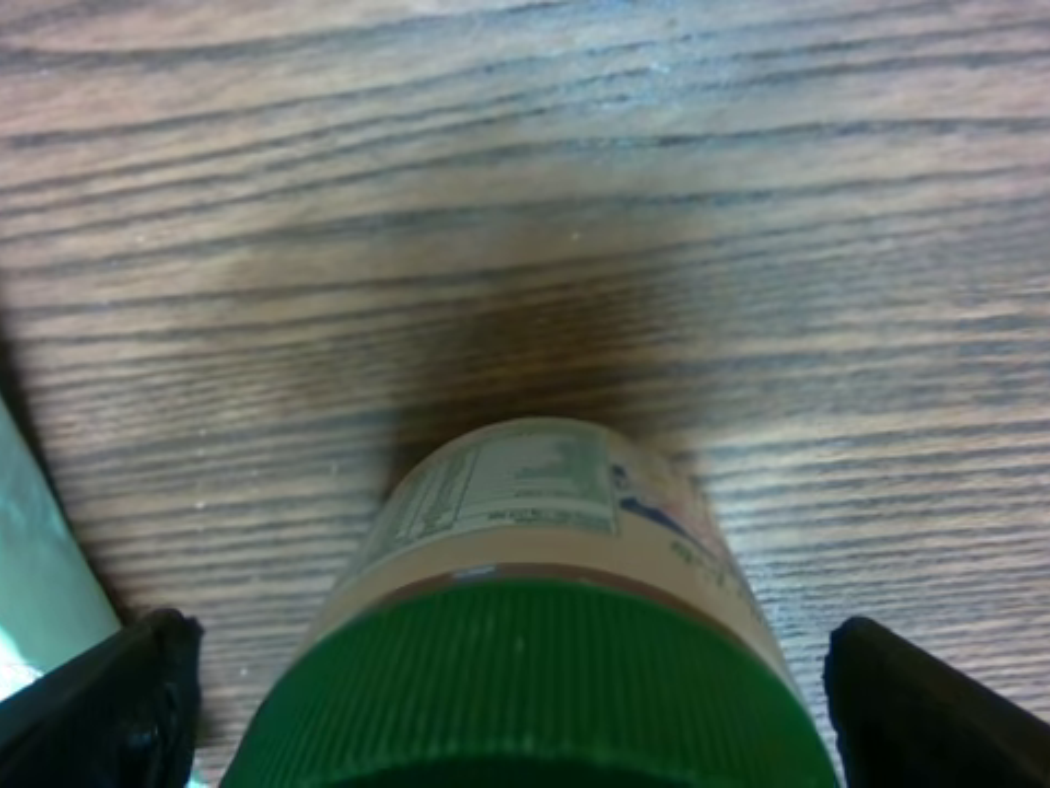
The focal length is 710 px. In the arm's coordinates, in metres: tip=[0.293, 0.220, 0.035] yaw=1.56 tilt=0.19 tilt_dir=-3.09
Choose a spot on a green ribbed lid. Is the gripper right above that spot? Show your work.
Green ribbed lid: pixel (515, 681)
Where the gripper would land: (532, 521)
Gap right in the picture ≈ 0.000 m
Gap up in the picture ≈ 0.018 m (measured in the arm's xy plane; from this camera angle, the point appears below the landing spot)
Picture right, in the arm's axes = (cos(yaw), sin(yaw)) = (cos(1.56), sin(1.56)) = (0.011, 1.000)
Picture up, in the arm's axes = (-sin(yaw), cos(yaw)) = (-1.000, 0.011)
Move = gap right × picture right + gap up × picture up = 0.000 × (0.011, 1.000) + 0.018 × (-1.000, 0.011) = (-0.018, 0.000) m
New position = tip + move = (0.293, 0.220) + (-0.018, 0.000) = (0.275, 0.220) m
Distance to move = √((-0.018)² + 0.000²) = 0.018 m
Lined up (within 0.02 m)? 0.018 < 0.02, so yes
